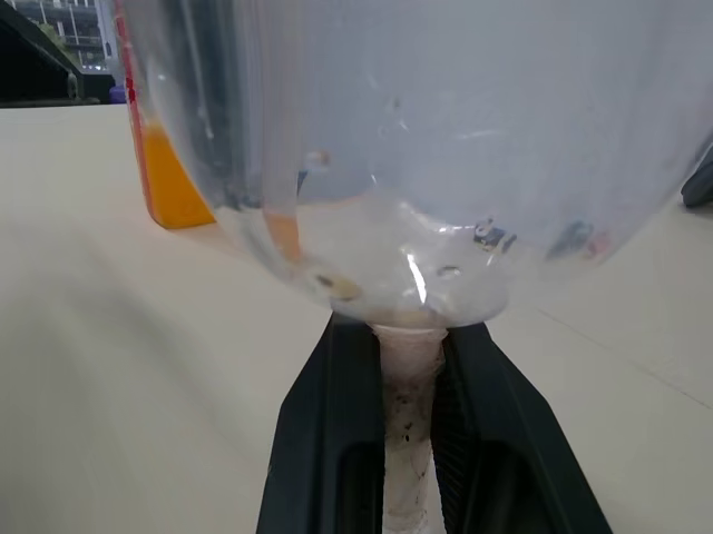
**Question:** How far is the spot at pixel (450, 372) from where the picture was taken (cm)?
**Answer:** The spot at pixel (450, 372) sits about 6.9 cm away.

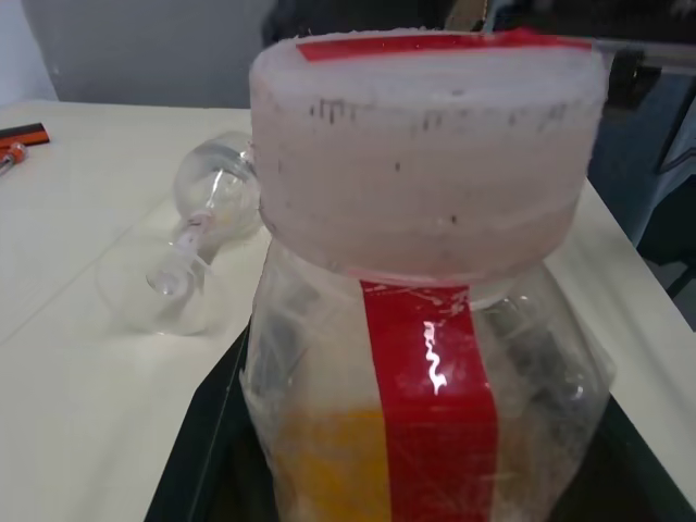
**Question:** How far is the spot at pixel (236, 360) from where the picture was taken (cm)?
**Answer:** The spot at pixel (236, 360) sits about 7.0 cm away.

